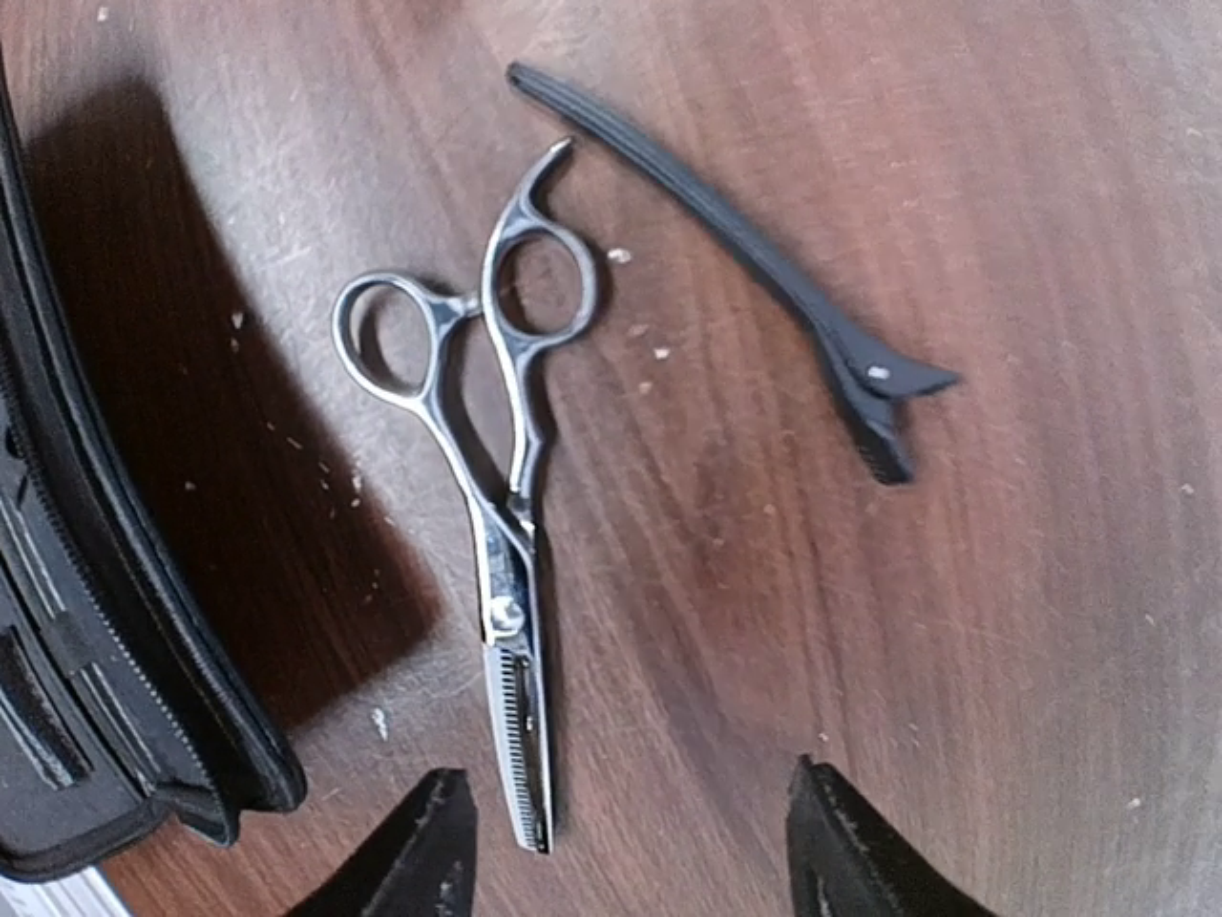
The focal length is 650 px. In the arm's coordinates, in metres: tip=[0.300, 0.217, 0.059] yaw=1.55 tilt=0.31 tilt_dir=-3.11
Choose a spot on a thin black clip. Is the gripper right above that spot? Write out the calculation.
Thin black clip: at (745, 251)
Going straight down, the gripper lands at: (633, 673)
Gap right in the image ≈ 0.024 m
Gap up in the image ≈ 0.091 m
Image right, in the arm's axes = (cos(yaw), sin(yaw)) = (cos(1.55), sin(1.55)) = (0.021, 1.000)
Image up, in the arm's axes = (-sin(yaw), cos(yaw)) = (-1.000, 0.021)
Move = gap right × image right + gap up × image up = 0.024 × (0.021, 1.000) + 0.091 × (-1.000, 0.021) = (-0.090, 0.026) m
New position = tip + move = (0.300, 0.217) + (-0.090, 0.026) = (0.210, 0.243) m
Distance to move = √((-0.090)² + 0.026²) = 0.094 m
Lined up (within 0.02 m)? 0.094 ≥ 0.02, so no
